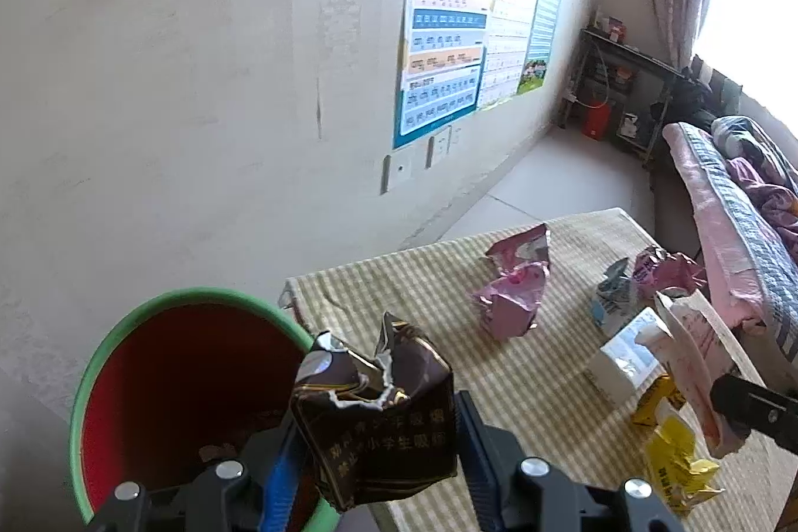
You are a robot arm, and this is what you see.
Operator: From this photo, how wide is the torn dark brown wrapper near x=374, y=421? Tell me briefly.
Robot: My estimate is 46 mm.
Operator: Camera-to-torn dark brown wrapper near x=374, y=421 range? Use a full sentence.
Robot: The torn dark brown wrapper near x=374, y=421 sits about 100 mm away.
